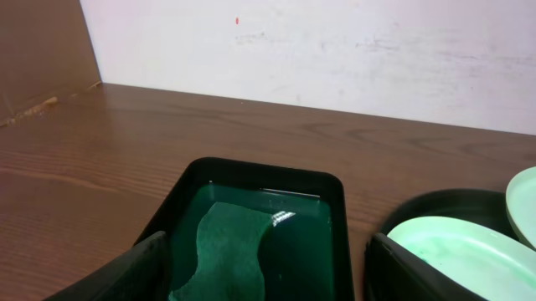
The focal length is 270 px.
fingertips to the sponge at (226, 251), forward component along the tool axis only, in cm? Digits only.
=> 11.3
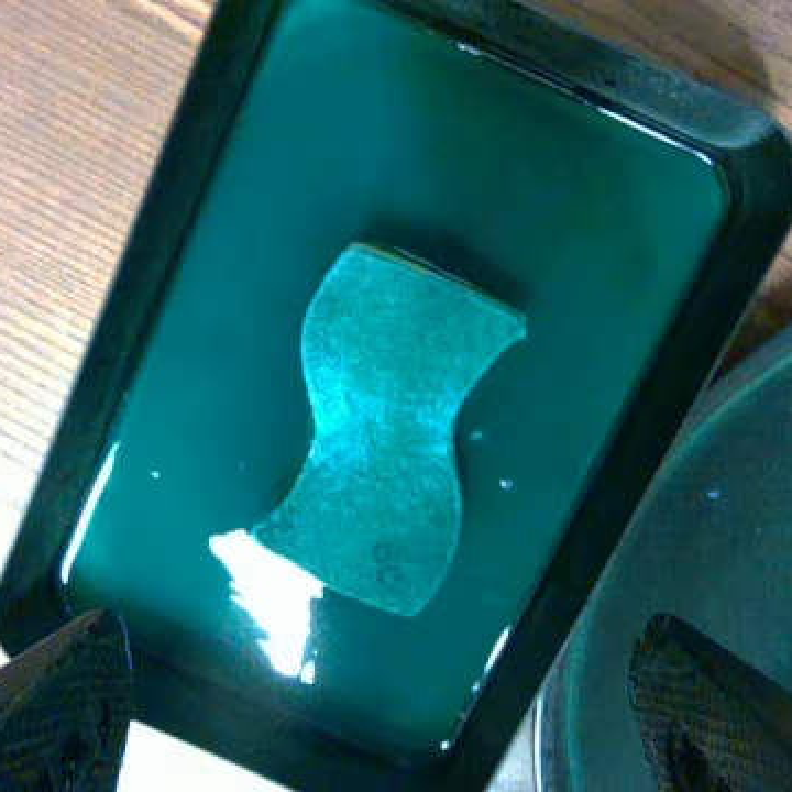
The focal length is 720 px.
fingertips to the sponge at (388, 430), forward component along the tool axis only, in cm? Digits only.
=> 14.6
